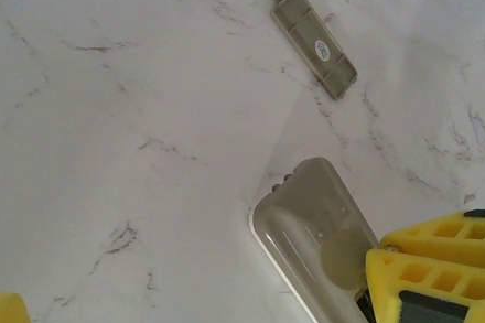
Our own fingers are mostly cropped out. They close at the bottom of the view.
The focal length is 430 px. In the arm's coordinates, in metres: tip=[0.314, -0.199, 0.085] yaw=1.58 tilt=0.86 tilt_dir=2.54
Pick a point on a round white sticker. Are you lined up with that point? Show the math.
Round white sticker: pixel (321, 46)
Spot straight below the gripper: (133, 291)
Gap right in the picture ≈ 0.089 m
Gap up in the picture ≈ 0.117 m
Picture right, in the arm's axes = (cos(yaw), sin(yaw)) = (cos(1.58), sin(1.58)) = (-0.009, 1.000)
Picture up, in the arm's axes = (-sin(yaw), cos(yaw)) = (-1.000, -0.009)
Move = gap right * picture right + gap up * picture up = 0.089 * (-0.009, 1.000) + 0.117 * (-1.000, -0.009) = (-0.118, 0.088) m
Goal = tip + move = (0.314, -0.199) + (-0.118, 0.088) = (0.196, -0.111) m
Distance to move = sqrt((-0.118)^2 + 0.088^2) = 0.147 m
Lined up (within 0.02 m)? 0.147 >= 0.02, so no
